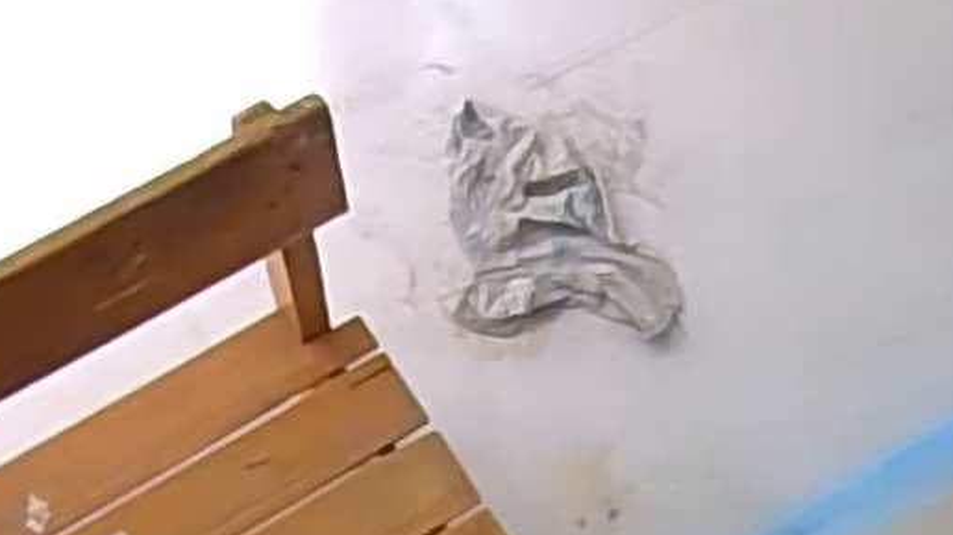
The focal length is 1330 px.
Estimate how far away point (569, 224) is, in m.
1.896
